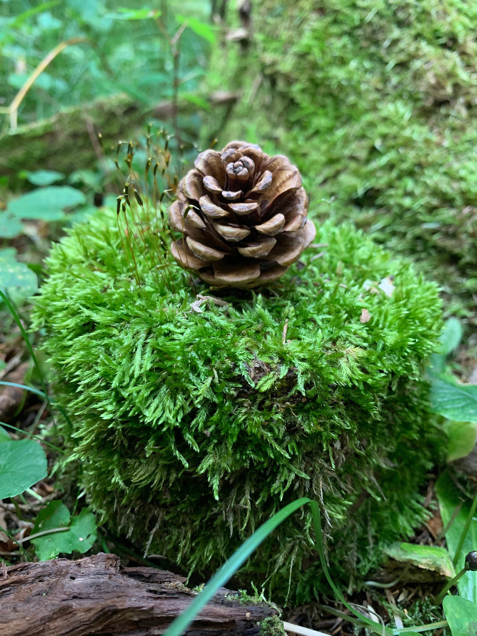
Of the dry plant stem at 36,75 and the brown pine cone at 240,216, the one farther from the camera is the dry plant stem.
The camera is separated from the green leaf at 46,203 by 30.8 centimeters.
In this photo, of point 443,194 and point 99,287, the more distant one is point 443,194.
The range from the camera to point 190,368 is 16.5 centimeters.
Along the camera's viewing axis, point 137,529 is 18.0 centimeters out.
